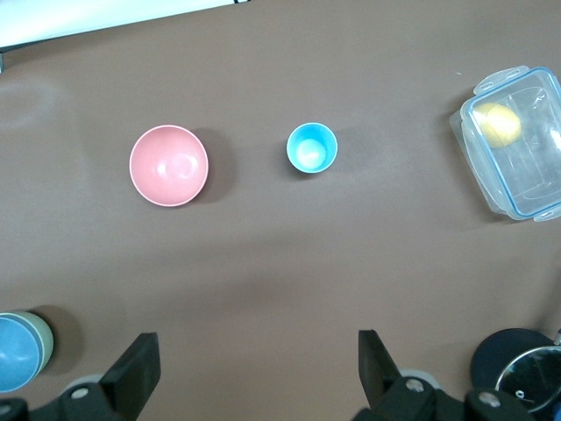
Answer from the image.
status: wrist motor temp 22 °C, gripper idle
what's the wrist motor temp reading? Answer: 22 °C
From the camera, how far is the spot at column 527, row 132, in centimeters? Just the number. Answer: 53
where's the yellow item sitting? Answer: Inside the clear lidded container.
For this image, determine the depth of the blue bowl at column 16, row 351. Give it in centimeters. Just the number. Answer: 61
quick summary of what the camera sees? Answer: A grey-brown surface with a pink bowl, a small blue cup, stacked blue and green bowls or cups, a clear container holding a yellow item, and a dark pot-like object with a glass lid near the black gripper fingers.
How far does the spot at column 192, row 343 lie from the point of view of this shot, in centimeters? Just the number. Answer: 63
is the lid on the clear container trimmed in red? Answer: No, the trim is blue.
